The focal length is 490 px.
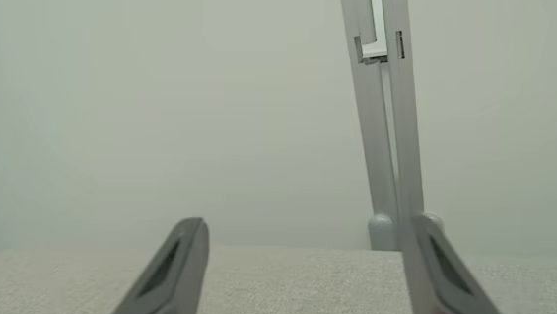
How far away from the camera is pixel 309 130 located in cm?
71.8

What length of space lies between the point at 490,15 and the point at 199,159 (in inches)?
18.82

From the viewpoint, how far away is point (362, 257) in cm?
41.0

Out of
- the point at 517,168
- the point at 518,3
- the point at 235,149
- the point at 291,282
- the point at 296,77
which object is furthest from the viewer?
the point at 235,149

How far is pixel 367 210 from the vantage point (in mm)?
735

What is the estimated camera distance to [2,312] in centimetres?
44.0

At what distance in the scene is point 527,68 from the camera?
0.58 meters

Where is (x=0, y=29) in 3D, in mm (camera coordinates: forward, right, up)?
(859, -482, 221)

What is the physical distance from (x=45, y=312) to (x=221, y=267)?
15.9 centimetres

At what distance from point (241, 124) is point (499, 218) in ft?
1.31

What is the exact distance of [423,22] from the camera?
60.5 cm

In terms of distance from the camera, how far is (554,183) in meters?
0.62

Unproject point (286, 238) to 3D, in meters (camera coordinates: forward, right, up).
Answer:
(0.809, 0.013, -0.137)

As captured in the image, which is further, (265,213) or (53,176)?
(53,176)

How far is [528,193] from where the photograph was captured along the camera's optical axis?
0.64 metres

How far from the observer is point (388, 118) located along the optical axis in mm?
674

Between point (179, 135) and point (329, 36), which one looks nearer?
point (329, 36)

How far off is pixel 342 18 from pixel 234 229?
1.316 ft

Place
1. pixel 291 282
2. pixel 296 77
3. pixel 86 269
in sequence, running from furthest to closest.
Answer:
pixel 296 77
pixel 86 269
pixel 291 282

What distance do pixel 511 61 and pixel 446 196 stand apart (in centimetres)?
20.2

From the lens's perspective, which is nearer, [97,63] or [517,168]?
[517,168]

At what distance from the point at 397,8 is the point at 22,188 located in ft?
2.71

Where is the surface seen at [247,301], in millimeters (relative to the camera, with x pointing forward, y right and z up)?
(374, -24, -113)
